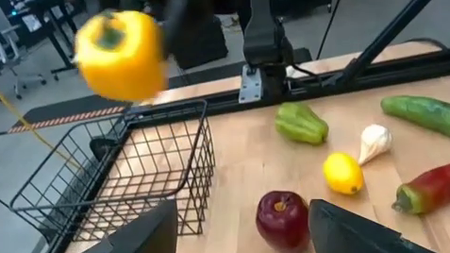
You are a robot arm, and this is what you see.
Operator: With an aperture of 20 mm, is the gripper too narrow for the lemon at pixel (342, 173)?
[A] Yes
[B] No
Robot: A
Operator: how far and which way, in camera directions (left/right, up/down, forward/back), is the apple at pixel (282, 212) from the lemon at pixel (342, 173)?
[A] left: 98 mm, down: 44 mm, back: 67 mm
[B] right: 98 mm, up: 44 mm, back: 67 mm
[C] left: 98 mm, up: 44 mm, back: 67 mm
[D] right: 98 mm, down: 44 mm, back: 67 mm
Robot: A
